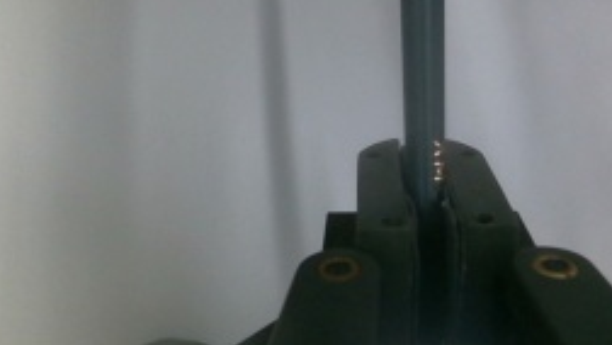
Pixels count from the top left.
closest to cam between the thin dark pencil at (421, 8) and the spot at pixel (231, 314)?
thin dark pencil at (421, 8)
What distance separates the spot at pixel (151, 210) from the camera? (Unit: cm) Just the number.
17.6
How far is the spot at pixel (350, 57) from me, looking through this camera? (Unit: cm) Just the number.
19.3
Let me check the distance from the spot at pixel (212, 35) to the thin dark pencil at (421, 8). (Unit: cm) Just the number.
13.1
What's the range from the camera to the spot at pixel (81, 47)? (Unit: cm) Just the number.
19.5
